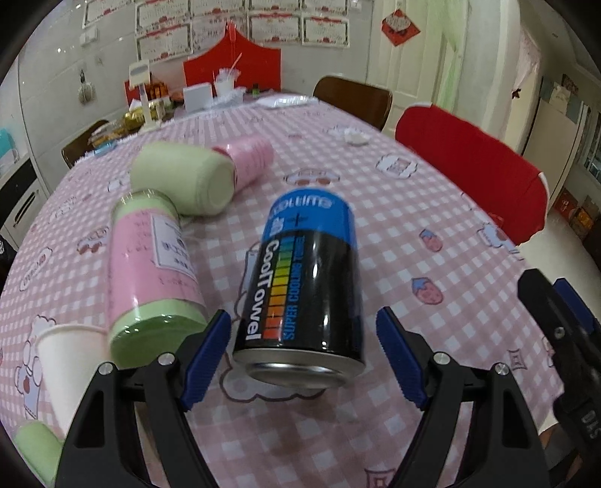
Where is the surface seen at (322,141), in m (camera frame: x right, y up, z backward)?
(0.034, 0.193, -0.375)

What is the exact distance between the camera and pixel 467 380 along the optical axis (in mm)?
60

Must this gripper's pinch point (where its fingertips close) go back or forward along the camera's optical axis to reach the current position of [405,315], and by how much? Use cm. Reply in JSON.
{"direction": "forward", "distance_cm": 2.9}

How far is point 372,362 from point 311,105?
2.185 ft

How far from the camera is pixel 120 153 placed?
40.1 centimetres

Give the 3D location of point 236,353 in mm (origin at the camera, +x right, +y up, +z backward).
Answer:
(-29, -45, -92)

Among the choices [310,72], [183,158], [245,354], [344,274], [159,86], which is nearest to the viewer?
[245,354]

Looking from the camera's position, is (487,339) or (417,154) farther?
(417,154)

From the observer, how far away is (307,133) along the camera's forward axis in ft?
1.319

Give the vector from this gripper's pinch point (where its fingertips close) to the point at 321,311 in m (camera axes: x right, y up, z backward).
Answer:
(0.008, 0.010, 0.036)

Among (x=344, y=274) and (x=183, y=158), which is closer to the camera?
(x=344, y=274)

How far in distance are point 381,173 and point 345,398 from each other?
285mm

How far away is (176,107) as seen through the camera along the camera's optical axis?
0.696 meters

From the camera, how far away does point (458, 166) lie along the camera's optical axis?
1.453 ft

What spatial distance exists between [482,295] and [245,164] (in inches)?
10.80

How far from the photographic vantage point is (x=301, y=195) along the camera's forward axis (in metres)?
0.147

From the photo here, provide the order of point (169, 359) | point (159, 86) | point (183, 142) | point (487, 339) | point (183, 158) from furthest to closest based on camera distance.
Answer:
point (159, 86)
point (183, 142)
point (183, 158)
point (487, 339)
point (169, 359)

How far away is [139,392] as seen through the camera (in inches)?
2.19

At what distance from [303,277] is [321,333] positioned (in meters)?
0.028

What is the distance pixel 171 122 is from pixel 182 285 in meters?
0.660

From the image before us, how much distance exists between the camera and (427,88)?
1.441m

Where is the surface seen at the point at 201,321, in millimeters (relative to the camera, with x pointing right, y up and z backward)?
(-51, -35, -105)

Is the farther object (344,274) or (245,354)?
(344,274)

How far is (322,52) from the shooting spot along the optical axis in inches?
35.44

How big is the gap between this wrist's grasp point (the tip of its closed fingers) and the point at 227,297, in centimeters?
6.8

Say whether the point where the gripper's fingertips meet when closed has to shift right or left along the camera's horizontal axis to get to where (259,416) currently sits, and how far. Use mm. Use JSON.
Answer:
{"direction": "left", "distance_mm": 25}

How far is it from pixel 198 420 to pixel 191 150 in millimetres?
222
